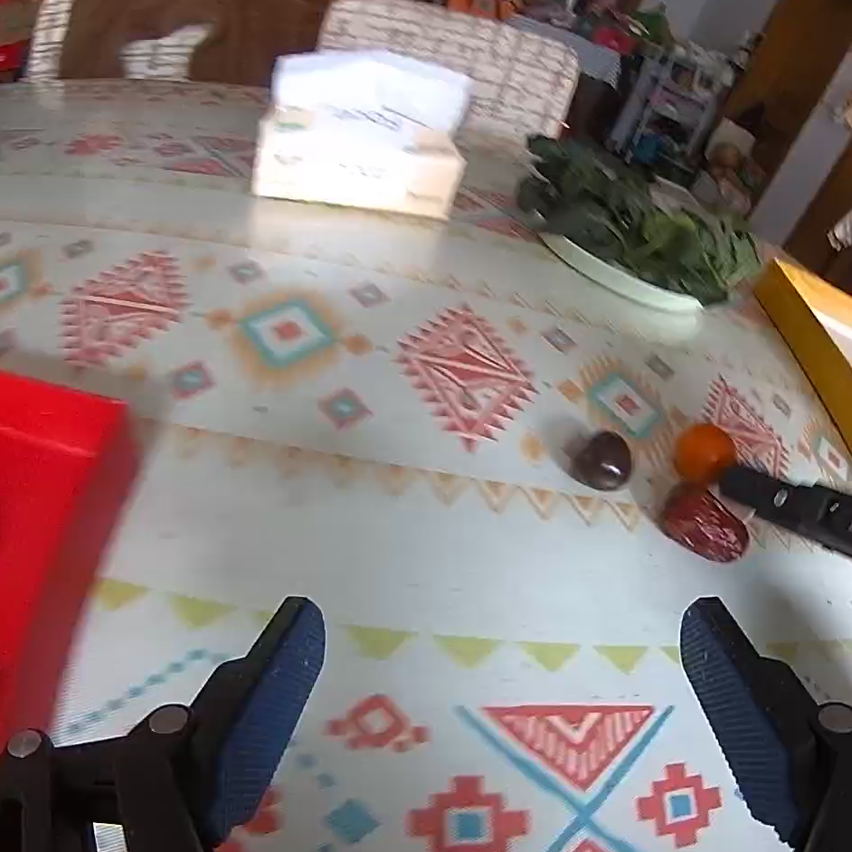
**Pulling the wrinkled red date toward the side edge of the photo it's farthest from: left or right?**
Left.

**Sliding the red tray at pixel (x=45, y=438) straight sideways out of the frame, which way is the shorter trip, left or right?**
Left.

